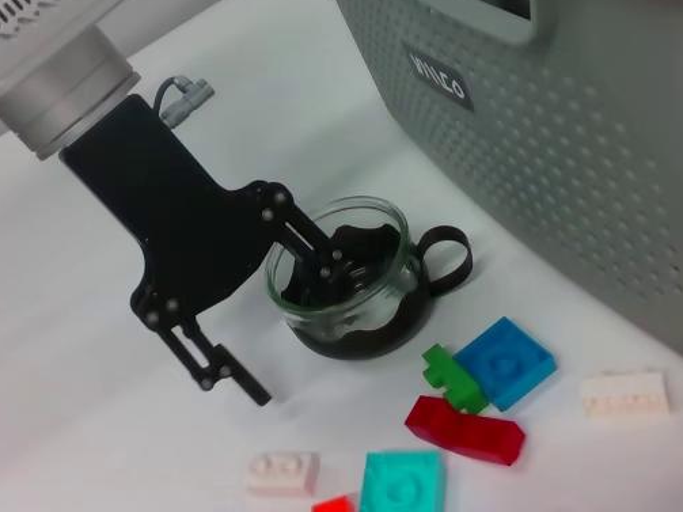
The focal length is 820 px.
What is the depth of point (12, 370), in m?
0.506
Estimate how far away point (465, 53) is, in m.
0.314
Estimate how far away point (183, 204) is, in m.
0.340
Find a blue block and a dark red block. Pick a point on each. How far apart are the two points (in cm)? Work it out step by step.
Blue block: at (504, 359), depth ≈ 35.3 cm
Dark red block: at (482, 437), depth ≈ 33.1 cm
Difference across the image ≈ 3.0 cm
Depth difference = 35.3 − 33.1 = 2.2 cm
Distance = √(difference across the image² + depth difference²) = √(3.0² + 2.2²) = 3.7 cm
